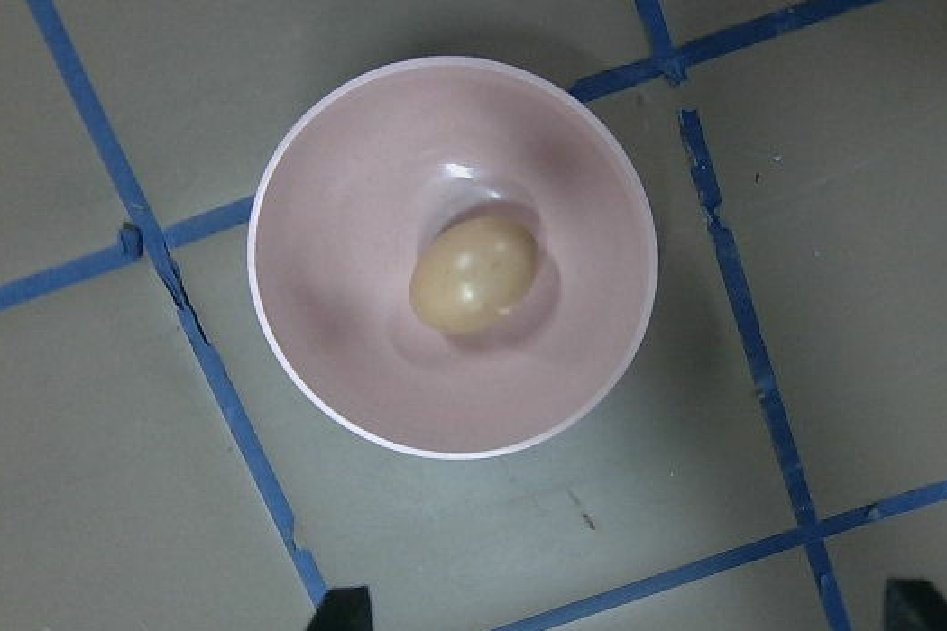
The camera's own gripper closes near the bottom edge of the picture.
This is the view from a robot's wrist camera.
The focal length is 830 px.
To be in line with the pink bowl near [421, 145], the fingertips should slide 67 mm to the left.
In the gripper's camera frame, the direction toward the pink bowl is up.
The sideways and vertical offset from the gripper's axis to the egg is 45 mm to the left and 52 mm up.
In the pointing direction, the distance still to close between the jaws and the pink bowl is 188 mm.
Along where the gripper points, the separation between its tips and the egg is 175 mm.
